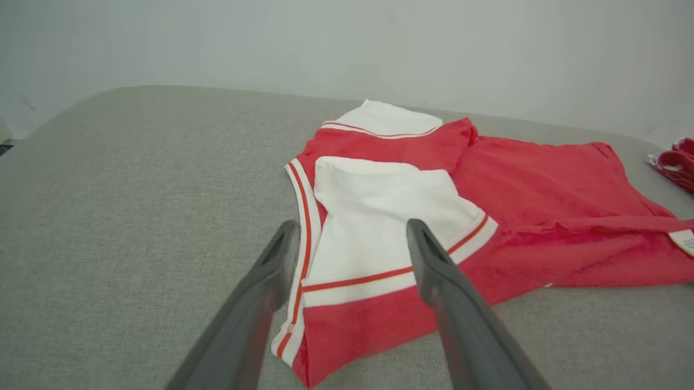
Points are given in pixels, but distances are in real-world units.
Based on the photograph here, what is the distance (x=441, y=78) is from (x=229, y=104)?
0.516 meters

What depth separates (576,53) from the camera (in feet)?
2.004

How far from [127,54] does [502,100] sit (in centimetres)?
91.7

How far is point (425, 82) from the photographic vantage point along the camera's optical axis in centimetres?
64.6

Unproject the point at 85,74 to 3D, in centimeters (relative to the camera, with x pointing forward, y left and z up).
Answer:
(59.3, 62.6, 31.8)

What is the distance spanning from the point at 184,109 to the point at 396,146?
0.271 metres

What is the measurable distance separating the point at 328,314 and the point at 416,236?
0.091m

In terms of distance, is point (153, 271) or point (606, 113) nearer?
point (153, 271)

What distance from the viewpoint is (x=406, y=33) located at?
57.3 cm

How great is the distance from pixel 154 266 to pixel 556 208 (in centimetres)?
34.4

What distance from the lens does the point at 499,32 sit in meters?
0.577

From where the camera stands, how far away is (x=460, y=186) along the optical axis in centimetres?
25.9

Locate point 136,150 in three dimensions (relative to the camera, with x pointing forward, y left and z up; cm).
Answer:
(26.1, 21.4, 5.8)

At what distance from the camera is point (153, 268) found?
0.583 ft

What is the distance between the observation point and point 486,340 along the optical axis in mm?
60

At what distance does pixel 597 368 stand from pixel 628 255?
11.0 centimetres

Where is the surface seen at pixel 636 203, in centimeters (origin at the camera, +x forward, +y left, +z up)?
(27.1, -31.3, 0.4)

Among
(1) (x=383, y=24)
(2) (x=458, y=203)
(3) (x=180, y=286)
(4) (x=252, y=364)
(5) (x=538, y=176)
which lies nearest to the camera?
(4) (x=252, y=364)

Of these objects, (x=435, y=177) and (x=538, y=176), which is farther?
(x=538, y=176)

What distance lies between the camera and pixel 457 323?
0.067 metres

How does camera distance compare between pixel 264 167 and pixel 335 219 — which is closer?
pixel 335 219

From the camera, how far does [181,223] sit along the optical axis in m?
0.202

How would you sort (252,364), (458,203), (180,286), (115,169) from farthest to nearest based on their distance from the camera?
(115,169) > (458,203) > (180,286) > (252,364)
